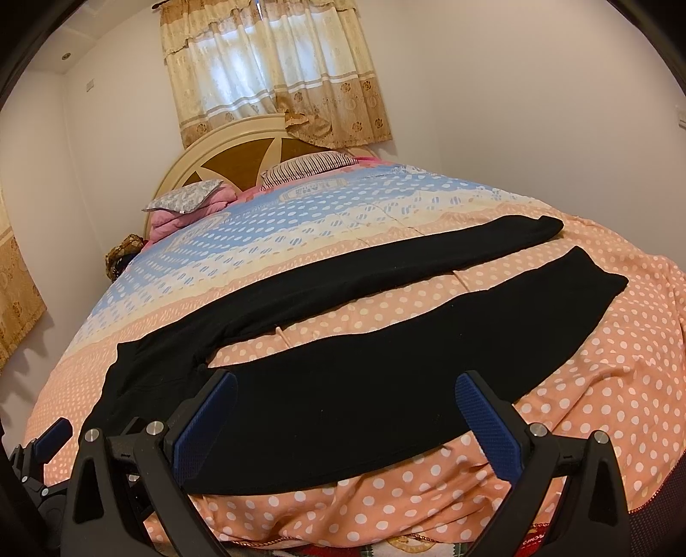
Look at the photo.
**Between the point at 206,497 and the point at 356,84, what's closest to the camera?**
The point at 206,497

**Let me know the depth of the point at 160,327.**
0.414 metres

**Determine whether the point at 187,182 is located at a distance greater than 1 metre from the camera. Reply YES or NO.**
YES

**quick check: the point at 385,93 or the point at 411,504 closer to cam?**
The point at 411,504

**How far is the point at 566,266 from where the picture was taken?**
0.303 metres

